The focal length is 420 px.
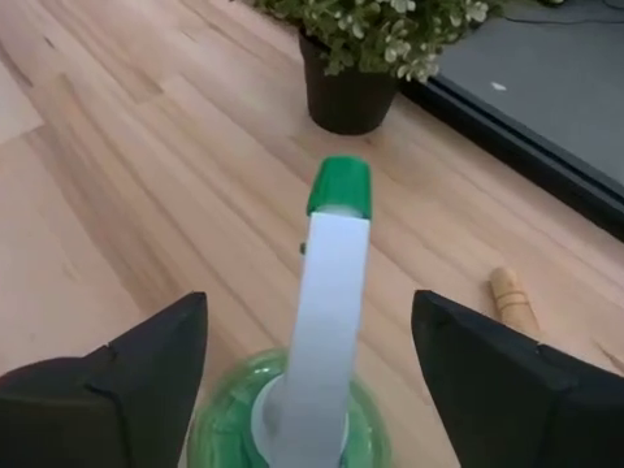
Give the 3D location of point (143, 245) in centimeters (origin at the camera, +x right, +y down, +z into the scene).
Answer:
(-11.4, 0.8, 27.5)

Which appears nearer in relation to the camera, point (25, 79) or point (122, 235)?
point (122, 235)

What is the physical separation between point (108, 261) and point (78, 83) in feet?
0.624

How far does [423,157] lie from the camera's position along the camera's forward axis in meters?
0.340

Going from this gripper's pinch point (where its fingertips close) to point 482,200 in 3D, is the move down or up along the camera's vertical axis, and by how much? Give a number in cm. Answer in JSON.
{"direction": "up", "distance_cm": 4.4}

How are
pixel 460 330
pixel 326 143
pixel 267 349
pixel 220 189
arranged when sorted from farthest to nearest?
1. pixel 326 143
2. pixel 220 189
3. pixel 267 349
4. pixel 460 330

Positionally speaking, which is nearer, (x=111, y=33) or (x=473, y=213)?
(x=473, y=213)

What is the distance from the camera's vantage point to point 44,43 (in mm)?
383

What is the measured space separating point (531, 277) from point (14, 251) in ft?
1.126

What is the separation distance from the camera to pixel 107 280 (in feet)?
0.849

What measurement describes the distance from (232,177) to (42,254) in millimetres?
140

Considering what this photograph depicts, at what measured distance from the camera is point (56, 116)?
33.3cm

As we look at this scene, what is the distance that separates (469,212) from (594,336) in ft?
0.349

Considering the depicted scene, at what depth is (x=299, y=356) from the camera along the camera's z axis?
9.4 centimetres

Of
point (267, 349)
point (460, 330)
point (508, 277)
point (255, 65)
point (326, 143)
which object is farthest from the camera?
point (255, 65)

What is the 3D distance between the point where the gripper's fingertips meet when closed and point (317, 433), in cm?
3.0

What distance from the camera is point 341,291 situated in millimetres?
95

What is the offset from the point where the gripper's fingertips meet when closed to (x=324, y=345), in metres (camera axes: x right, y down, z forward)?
(0.002, 0.005, -0.016)

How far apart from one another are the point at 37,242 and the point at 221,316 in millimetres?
139

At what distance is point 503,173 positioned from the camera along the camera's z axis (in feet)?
1.108

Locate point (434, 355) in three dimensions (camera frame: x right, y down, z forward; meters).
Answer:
(0.027, 0.027, 0.097)

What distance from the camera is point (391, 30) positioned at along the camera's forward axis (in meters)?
0.207

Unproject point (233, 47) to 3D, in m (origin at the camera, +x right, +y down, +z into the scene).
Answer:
(-0.076, -0.178, 0.397)

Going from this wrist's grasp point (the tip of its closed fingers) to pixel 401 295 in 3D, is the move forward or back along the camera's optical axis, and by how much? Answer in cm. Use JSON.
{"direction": "forward", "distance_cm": 16.4}

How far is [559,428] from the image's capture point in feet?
0.209

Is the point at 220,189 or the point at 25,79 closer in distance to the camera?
the point at 220,189

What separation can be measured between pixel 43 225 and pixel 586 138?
5.945 feet
